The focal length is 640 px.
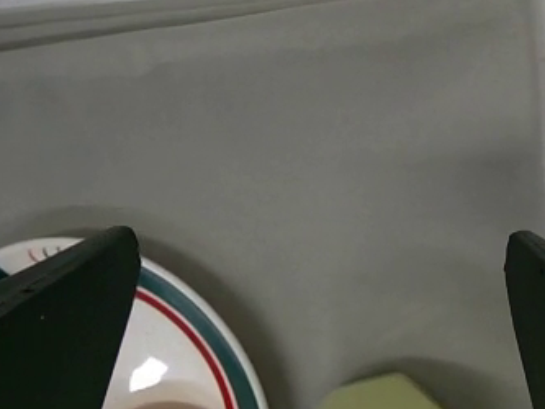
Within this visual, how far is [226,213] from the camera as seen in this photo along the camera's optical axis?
1.024ft

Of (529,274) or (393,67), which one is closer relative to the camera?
(529,274)

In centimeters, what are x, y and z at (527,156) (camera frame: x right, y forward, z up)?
(10.6, 25.6, 2.0)

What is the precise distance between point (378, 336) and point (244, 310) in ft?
0.217

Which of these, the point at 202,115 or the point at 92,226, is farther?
the point at 92,226

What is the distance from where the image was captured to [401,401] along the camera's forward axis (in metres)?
0.265

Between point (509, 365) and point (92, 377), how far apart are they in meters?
0.207

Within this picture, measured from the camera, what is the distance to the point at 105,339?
139mm

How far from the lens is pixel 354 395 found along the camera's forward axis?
27.2 centimetres

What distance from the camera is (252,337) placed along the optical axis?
31.9 centimetres

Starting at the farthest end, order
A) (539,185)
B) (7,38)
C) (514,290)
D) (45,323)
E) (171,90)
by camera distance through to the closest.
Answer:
(7,38)
(171,90)
(539,185)
(514,290)
(45,323)

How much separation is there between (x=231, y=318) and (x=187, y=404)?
51mm

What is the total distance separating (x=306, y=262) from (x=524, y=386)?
113 millimetres

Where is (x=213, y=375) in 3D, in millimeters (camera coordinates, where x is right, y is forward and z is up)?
(-28, 322, -83)

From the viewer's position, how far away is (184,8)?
1.000 ft

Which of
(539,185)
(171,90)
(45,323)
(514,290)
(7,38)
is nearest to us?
(45,323)

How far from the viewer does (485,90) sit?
0.255m

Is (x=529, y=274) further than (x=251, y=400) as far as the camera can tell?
No

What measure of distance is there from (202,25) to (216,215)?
0.292 ft

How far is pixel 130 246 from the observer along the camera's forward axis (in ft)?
0.508

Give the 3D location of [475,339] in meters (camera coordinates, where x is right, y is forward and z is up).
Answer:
(0.091, 0.284, -0.061)

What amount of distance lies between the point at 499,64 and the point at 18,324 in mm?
207

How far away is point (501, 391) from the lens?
0.284 metres
